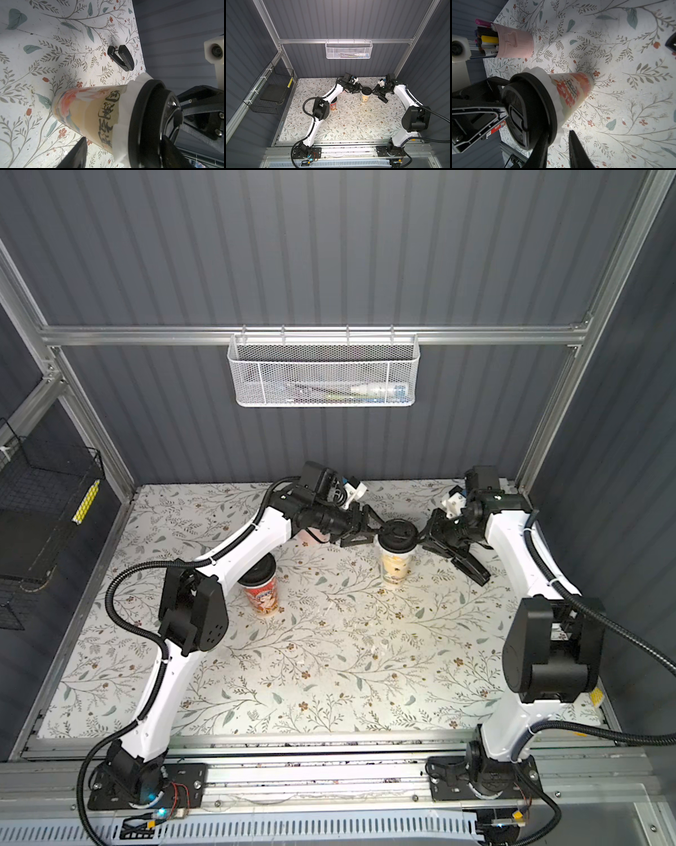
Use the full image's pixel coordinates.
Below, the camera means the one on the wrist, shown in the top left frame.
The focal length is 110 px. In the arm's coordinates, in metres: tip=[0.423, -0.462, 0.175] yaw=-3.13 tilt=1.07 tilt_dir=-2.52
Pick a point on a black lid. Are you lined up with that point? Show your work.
Black lid: pixel (145, 125)
Where the gripper would land if lowered straight down: (107, 136)
Gap right in the image ≈ -0.003 m
Gap up in the image ≈ 0.018 m
Image right, in the arm's axes = (cos(yaw), sin(yaw)) = (cos(-3.13), sin(-3.13)) = (-1.000, -0.012)
Image up, in the arm's axes = (-sin(yaw), cos(yaw)) = (0.012, -1.000)
Move = gap right · image right + gap up · image up = -0.003 · (-1.000, -0.012) + 0.018 · (0.012, -1.000) = (0.003, -0.018) m
Target = tip + move = (0.423, -0.462) + (0.003, -0.018) = (0.426, -0.480) m
Length of the move = √(0.003² + (-0.018)²) = 0.018 m
Lined up (within 0.02 m)? 0.018 < 0.02, so yes
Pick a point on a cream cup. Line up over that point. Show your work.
Cream cup: pixel (84, 110)
Where the gripper would land if lowered straight down: (107, 136)
Gap right in the image ≈ -0.001 m
Gap up in the image ≈ 0.020 m
Image right, in the arm's axes = (cos(yaw), sin(yaw)) = (cos(-3.13), sin(-3.13)) = (-1.000, -0.012)
Image up, in the arm's axes = (-sin(yaw), cos(yaw)) = (0.012, -1.000)
Move = gap right · image right + gap up · image up = -0.001 · (-1.000, -0.012) + 0.020 · (0.012, -1.000) = (0.001, -0.020) m
Target = tip + move = (0.423, -0.462) + (0.001, -0.020) = (0.424, -0.482) m
Length of the move = √(0.001² + (-0.020)²) = 0.02002 m
Already lined up (within 0.02 m)? 0.02002 ≥ 0.02, so no
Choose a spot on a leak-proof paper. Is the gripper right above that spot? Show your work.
Leak-proof paper: pixel (119, 142)
Where the gripper would land if lowered straight down: (107, 136)
Gap right in the image ≈ -0.010 m (as if seen from straight overhead; perspective puts the point's pixel right of the landing spot)
Gap up in the image ≈ 0.004 m
Image right, in the arm's axes = (cos(yaw), sin(yaw)) = (cos(-3.13), sin(-3.13)) = (-1.000, -0.012)
Image up, in the arm's axes = (-sin(yaw), cos(yaw)) = (0.012, -1.000)
Move = gap right · image right + gap up · image up = -0.010 · (-1.000, -0.012) + 0.004 · (0.012, -1.000) = (0.010, -0.004) m
Target = tip + move = (0.423, -0.462) + (0.010, -0.004) = (0.433, -0.466) m
Length of the move = √(0.010² + (-0.004)²) = 0.011 m
Lined up (within 0.02 m)? 0.011 < 0.02, so yes
